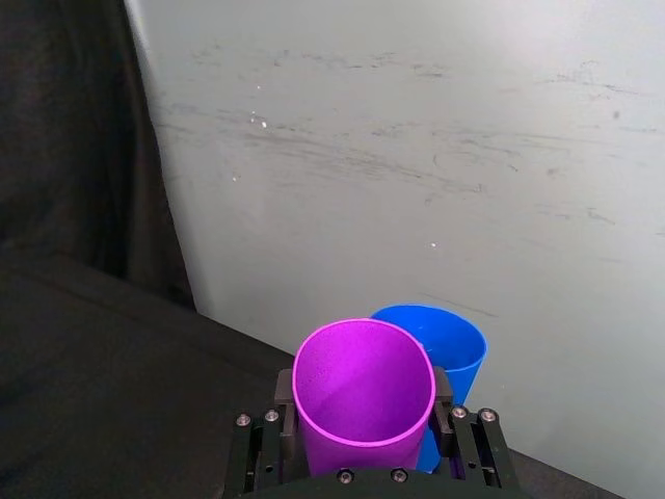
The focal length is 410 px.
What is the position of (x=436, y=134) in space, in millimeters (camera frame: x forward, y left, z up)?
(543, -140, 154)

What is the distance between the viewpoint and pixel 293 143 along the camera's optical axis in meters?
0.68

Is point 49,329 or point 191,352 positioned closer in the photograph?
point 191,352

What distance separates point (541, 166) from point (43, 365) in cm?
61.1

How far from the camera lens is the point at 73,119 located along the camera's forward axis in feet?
2.27

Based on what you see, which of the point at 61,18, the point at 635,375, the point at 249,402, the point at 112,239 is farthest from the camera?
the point at 112,239

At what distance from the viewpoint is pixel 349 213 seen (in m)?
0.67

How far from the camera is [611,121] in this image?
434mm

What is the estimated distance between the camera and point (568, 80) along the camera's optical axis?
0.44 meters

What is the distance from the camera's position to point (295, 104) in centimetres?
64.5

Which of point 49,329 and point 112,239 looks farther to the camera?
point 112,239

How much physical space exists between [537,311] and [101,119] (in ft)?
2.59

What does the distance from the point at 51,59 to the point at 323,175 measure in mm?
471

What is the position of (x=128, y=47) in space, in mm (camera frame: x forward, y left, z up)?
(739, 371, 370)

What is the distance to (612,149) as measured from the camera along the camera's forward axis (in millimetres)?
444

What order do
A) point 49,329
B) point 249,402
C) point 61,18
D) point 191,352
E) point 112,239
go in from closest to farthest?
point 249,402 → point 191,352 → point 49,329 → point 61,18 → point 112,239

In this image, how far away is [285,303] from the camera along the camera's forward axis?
0.85m

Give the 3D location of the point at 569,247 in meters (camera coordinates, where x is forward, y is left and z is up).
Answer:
(0.508, -0.298, 0.003)

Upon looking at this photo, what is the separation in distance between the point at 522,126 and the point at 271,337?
0.68 m

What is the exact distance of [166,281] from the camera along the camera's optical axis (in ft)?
2.97

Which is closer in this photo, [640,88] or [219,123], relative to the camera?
[640,88]

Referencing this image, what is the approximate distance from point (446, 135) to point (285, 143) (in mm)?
275

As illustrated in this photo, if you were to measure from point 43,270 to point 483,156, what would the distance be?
652 millimetres
